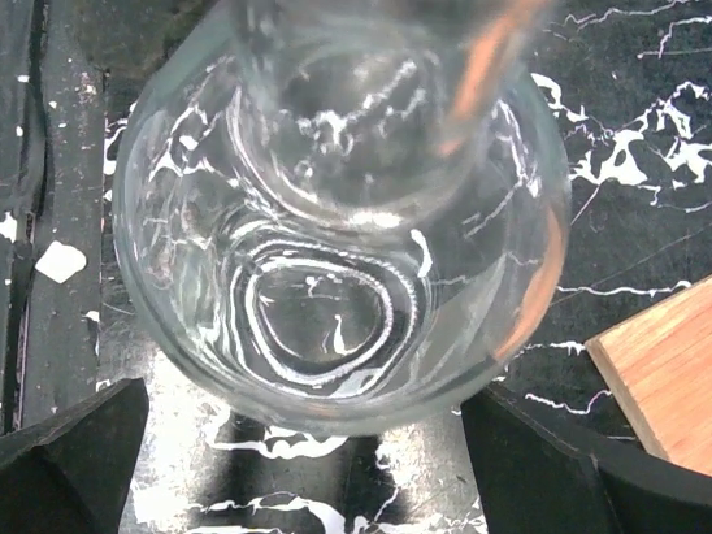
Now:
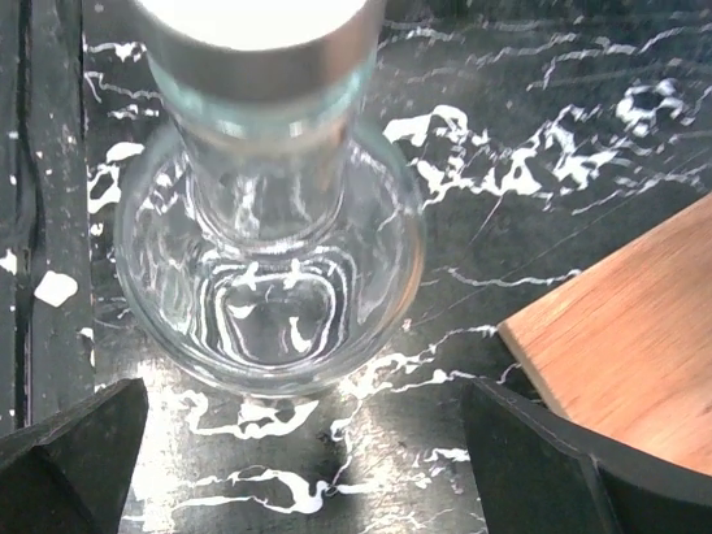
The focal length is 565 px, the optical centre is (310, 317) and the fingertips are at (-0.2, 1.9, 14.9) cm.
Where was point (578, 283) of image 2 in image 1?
[693, 298]
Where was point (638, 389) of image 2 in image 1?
out of view
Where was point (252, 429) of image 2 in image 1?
[281, 447]
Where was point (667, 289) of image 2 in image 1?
out of view
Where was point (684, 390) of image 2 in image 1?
out of view
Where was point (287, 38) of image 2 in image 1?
out of view
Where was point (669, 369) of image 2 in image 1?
out of view
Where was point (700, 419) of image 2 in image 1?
out of view
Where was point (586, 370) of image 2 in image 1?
[698, 406]
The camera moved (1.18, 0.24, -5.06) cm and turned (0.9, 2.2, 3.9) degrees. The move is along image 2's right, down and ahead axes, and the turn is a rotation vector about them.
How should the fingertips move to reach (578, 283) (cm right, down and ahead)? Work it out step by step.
Same point in image 1: (693, 298)
Lens distortion: small
Without the rotation = (693, 298) rotated by (-0.9, -2.2, -3.9) degrees = (660, 283)
Disparity in x = 660 - 578 = 82 px
Pixels from centre = 660 - 310 = 350 px
Depth = (focal length * move right - pixels from centre * move ahead) / disparity = (565 * 1.18 - 350 * (-5.06)) / 82 = (666.7 - (-1771)) / 82 = 2437.7 / 82 = 29.7 cm
Right of the camera: about 14.3 cm
Down from the camera: about -1.8 cm
Offset = (right, down, depth) - fingertips = (14.3, -1.8, 29.7) - (-0.2, 1.9, 14.9) = (14.5, -3.7, 14.8) cm
Between the fingers? no
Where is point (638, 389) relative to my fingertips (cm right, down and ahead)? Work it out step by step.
Same point in image 1: out of view, so can't triangulate
Depth: about 28.4 cm
Right of the camera: about 16.7 cm
Down from the camera: about 3.6 cm
Offset = (right, down, depth) - fingertips = (16.7, 3.6, 28.4) - (-0.2, 1.9, 14.9) = (16.9, 1.7, 13.5) cm
Between the fingers? no
